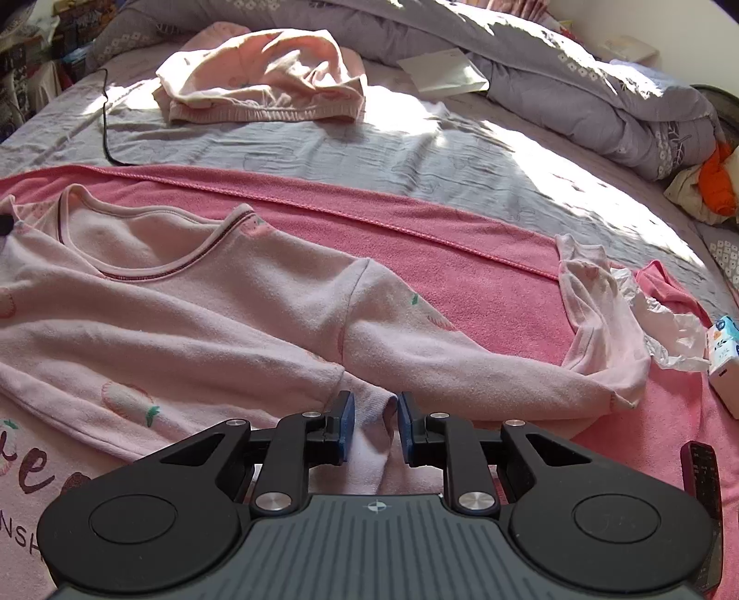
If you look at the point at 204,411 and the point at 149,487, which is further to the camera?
the point at 204,411

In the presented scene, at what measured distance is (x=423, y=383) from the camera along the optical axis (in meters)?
0.176

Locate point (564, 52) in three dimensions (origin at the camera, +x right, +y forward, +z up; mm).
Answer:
(434, 531, 614)

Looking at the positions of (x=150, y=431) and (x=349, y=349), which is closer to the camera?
(x=150, y=431)

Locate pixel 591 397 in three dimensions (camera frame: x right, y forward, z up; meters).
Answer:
(0.131, 0.178, -0.048)

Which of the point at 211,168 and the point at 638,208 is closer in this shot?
the point at 211,168

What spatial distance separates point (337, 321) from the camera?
0.188 meters

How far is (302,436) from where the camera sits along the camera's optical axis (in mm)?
82

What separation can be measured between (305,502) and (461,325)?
189 millimetres

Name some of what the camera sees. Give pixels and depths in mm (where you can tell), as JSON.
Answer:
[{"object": "rolled grey duvet", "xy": [576, 75], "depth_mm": 545}, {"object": "small carton", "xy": [724, 364]}, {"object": "pink blanket", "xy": [463, 259], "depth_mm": 275}, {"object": "pale pink long-sleeved shirt", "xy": [207, 313], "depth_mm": 166}, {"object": "dark phone", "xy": [699, 480]}, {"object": "crumpled tissue", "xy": [656, 324], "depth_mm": 295}]

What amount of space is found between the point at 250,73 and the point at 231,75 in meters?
0.027

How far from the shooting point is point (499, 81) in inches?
22.43

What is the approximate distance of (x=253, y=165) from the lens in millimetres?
289

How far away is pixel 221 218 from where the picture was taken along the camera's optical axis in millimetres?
229

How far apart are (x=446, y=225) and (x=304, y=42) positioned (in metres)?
0.376

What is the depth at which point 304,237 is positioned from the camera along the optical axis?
24.2cm

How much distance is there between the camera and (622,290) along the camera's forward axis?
1.019ft

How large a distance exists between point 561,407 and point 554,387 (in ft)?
0.043
